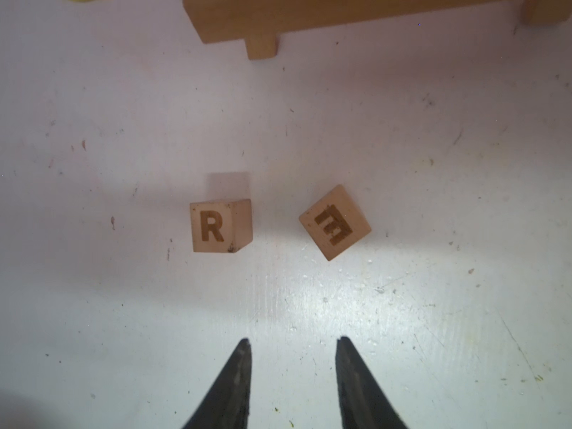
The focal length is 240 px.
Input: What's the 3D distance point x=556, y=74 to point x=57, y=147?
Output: 35.8 cm
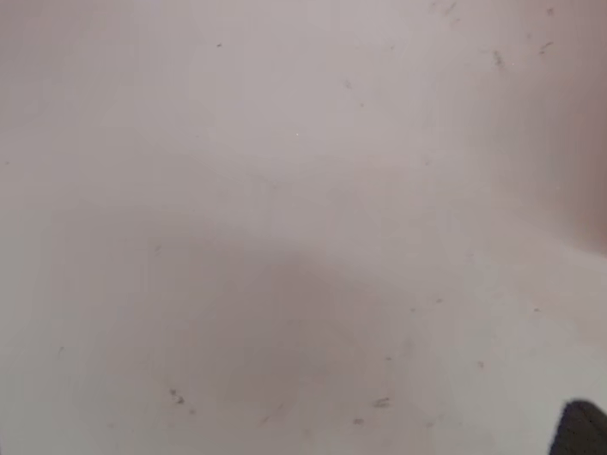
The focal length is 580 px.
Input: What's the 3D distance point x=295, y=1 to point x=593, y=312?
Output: 21.6 cm
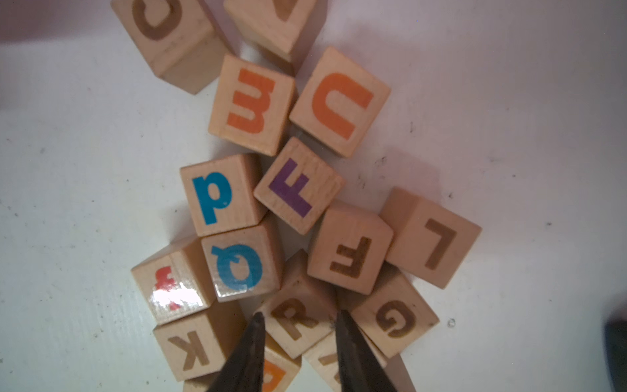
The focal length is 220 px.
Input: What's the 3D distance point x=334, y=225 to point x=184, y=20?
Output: 9.7 cm
